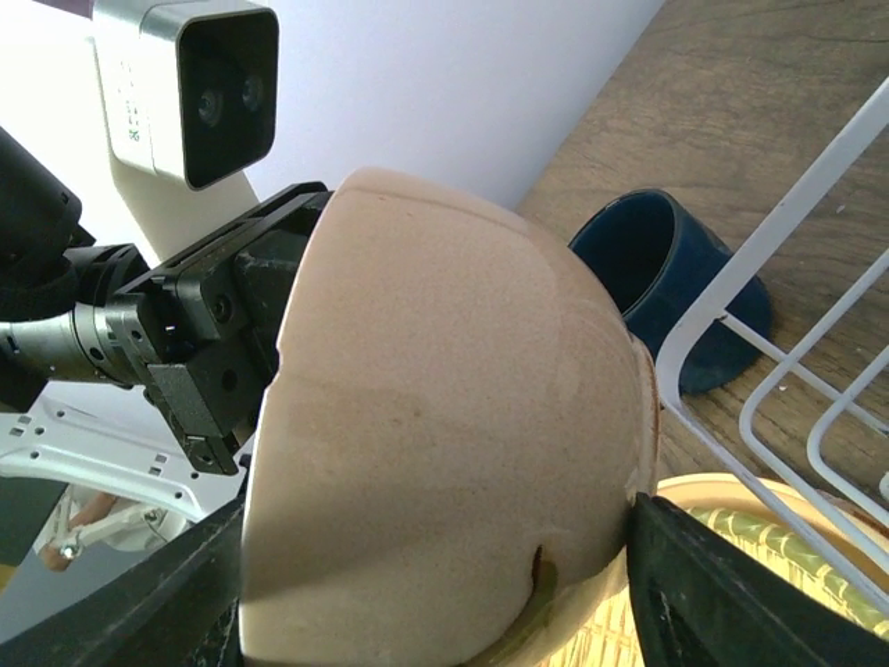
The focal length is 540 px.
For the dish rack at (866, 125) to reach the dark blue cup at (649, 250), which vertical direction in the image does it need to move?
down
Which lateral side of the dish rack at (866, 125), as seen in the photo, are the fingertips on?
left
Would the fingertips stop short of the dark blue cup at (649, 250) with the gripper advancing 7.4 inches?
yep
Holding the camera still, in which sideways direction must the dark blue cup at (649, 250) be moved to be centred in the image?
left
